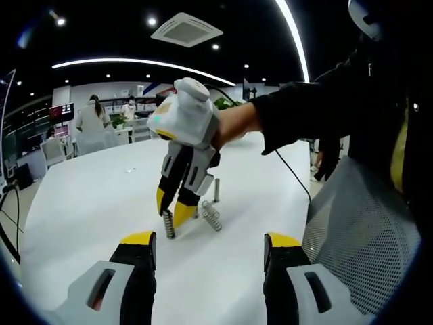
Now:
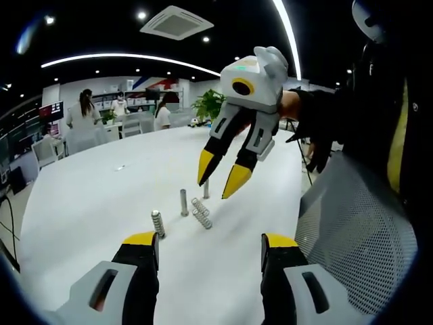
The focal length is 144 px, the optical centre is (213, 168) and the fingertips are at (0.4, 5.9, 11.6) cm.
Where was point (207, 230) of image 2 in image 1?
[216, 232]
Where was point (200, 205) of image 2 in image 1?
[210, 208]
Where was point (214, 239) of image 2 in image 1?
[223, 240]
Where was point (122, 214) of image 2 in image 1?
[130, 215]
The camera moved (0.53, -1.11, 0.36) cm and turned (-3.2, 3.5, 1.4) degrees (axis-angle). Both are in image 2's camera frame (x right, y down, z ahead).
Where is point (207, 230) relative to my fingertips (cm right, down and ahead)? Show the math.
In image 1: (216, 232)
Lens distortion: small
Corrected for the turn = (216, 232) rotated by (3.2, -3.5, -1.4) degrees = (209, 223)
Shift in y = 223 - 230 = -7 px, too small to triangulate
Depth ~ 24.4 cm
Right of the camera ~ -1.1 cm
Down from the camera ~ 11.3 cm
Offset = (right, down, depth) - fingertips = (-1.1, 11.3, 24.4) - (0.4, 5.9, 11.6) = (-1.5, 5.4, 12.8) cm
Between the fingers? no
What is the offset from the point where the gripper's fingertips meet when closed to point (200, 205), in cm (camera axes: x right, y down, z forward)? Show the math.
In image 1: (210, 208)
Lens distortion: small
Corrected for the turn = (210, 208) rotated by (3.2, -3.5, -1.4) degrees = (202, 200)
Shift in y = 200 - 205 = -5 px, too small to triangulate
Depth ~ 30.1 cm
Right of the camera ~ -2.8 cm
Down from the camera ~ 8.0 cm
Offset = (right, down, depth) - fingertips = (-2.8, 8.0, 30.1) - (0.4, 5.9, 11.6) = (-3.2, 2.1, 18.5) cm
Between the fingers? no
